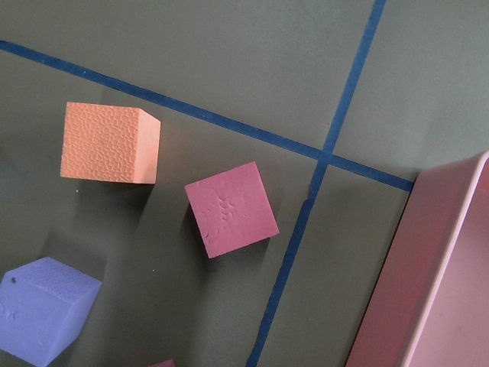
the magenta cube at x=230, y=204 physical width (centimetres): 5.9
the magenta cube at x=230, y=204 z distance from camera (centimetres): 28.1
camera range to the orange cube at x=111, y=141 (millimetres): 280
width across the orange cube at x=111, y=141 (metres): 0.079
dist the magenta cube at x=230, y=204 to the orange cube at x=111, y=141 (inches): 4.2
